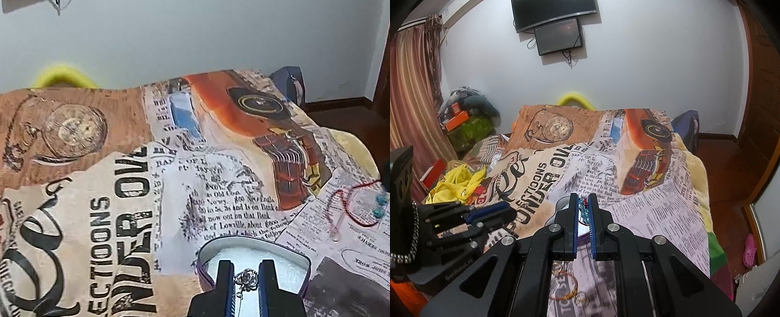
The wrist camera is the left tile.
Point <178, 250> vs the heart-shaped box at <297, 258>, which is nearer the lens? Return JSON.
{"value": "heart-shaped box at <297, 258>"}

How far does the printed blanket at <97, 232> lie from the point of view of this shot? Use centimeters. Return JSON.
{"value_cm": 28.9}

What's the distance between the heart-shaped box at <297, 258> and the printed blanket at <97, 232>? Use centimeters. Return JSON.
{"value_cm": 20.3}

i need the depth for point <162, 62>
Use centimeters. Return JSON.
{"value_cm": 135.7}

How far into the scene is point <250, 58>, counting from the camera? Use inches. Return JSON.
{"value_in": 59.4}

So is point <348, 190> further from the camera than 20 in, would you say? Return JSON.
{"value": false}

